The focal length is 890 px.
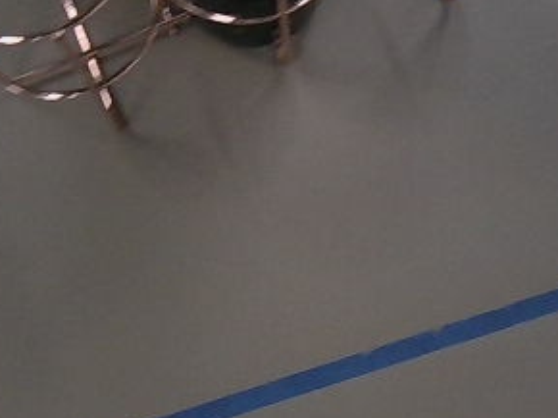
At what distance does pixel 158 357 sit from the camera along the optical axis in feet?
1.33

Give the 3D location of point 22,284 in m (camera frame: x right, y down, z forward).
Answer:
(-0.120, 0.035, 0.414)

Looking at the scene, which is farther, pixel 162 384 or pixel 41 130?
pixel 41 130

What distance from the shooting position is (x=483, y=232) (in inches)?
16.40

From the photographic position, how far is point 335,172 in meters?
0.42

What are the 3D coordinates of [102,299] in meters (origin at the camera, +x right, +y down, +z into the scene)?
(-0.081, 0.042, 0.412)

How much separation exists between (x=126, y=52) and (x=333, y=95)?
10.5 centimetres

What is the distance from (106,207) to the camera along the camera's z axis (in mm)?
422

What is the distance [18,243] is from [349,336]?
16.1 cm

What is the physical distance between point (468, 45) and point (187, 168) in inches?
5.86

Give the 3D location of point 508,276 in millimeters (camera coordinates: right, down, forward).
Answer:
(104, 31, 411)

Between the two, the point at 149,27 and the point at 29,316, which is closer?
the point at 29,316

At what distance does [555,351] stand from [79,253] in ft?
0.72

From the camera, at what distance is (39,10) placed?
446 millimetres

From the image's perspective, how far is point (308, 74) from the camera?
43.6 cm

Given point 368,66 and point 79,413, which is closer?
point 79,413

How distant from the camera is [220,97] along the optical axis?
0.43 meters

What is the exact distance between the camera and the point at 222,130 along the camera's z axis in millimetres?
430

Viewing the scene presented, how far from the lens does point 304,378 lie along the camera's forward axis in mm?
403

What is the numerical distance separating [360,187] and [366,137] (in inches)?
0.98

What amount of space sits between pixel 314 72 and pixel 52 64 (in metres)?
0.13
